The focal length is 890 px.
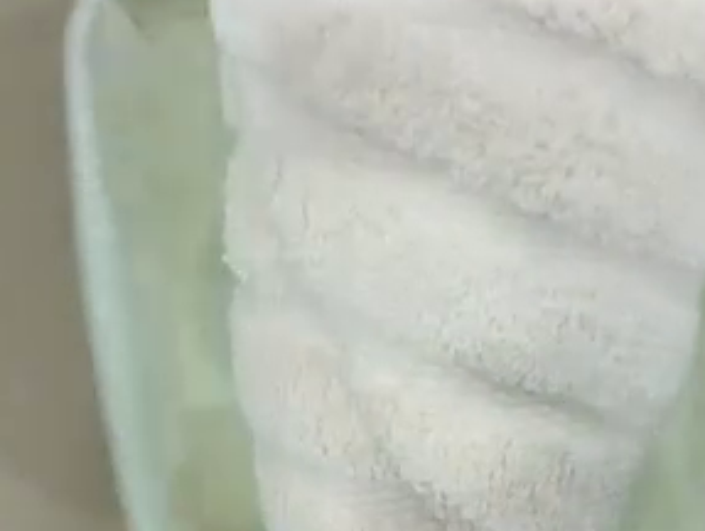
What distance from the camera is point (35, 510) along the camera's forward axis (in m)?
0.375

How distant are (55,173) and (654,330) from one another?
0.287 m

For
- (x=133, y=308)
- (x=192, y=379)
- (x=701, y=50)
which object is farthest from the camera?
(x=192, y=379)

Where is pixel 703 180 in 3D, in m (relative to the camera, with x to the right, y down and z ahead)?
(0.040, -0.010, 0.095)

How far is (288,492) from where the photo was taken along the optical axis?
110 millimetres

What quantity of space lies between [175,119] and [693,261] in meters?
0.267

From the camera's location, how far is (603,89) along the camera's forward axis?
8.9cm

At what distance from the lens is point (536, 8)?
0.283ft

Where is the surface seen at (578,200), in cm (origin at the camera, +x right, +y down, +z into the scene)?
(2.4, -0.7, 9.3)

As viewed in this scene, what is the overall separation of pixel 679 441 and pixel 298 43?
300mm

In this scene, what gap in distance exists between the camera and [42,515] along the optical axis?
37.7cm

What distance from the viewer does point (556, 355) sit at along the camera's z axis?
97 millimetres

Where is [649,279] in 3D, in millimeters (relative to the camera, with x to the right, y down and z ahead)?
(34, 1, 98)

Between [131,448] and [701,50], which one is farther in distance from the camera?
[131,448]

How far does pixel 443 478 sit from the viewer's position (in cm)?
10.0

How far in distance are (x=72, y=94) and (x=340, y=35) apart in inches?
5.75

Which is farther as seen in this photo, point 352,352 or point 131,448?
point 131,448

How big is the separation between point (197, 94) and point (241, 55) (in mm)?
243

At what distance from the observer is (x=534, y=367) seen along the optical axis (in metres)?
0.097

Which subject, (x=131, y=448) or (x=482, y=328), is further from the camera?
(x=131, y=448)

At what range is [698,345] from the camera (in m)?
0.333

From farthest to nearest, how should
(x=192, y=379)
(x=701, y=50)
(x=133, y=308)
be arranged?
1. (x=192, y=379)
2. (x=133, y=308)
3. (x=701, y=50)
